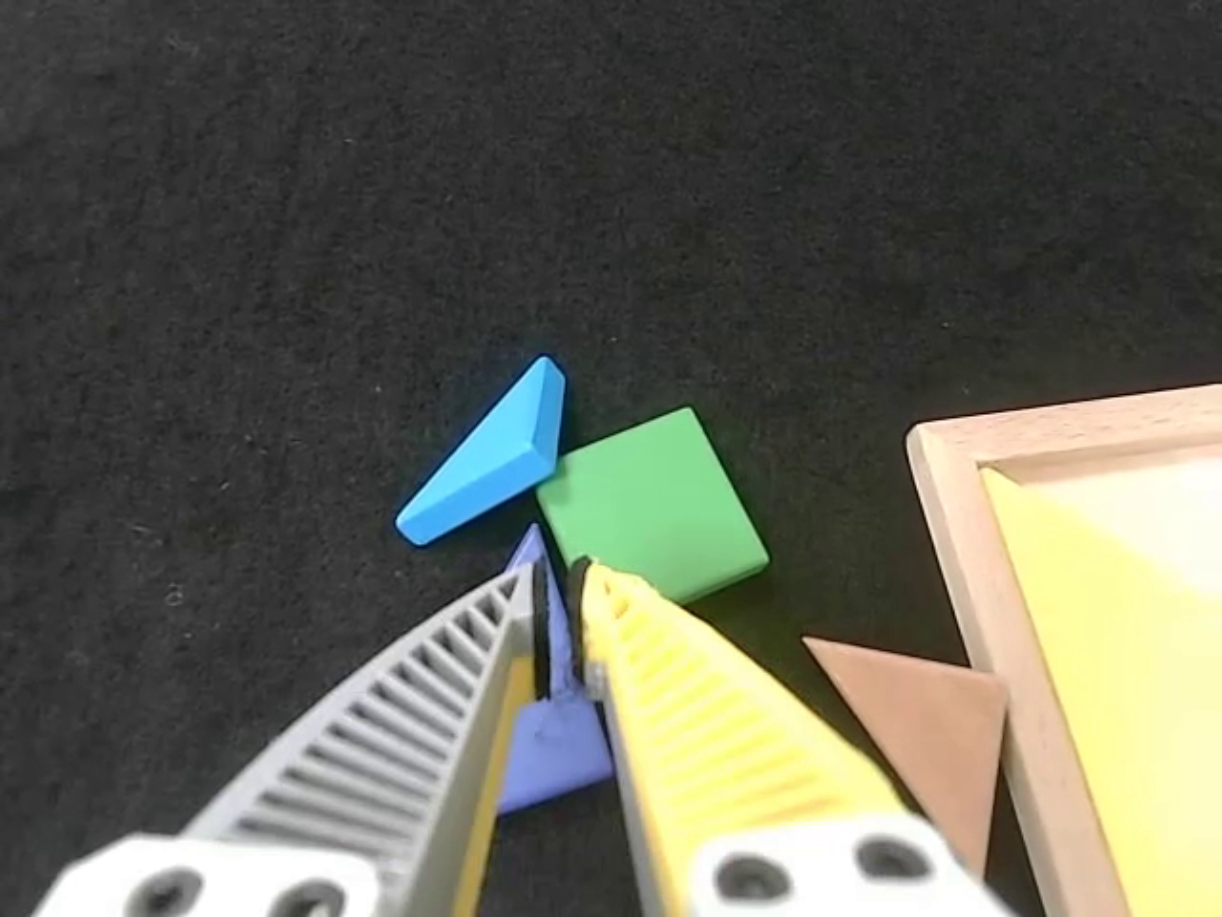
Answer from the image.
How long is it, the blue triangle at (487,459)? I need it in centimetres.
4.0cm or so.
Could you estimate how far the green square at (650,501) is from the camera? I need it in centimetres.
Somewhere near 16.8cm.
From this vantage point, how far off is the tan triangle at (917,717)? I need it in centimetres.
It's roughly 15.6cm from the lens.
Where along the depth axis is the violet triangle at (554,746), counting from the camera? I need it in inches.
The camera is 5.9in from the violet triangle at (554,746).
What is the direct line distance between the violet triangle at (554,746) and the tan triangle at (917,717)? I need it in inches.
Straight line: 2.6in.
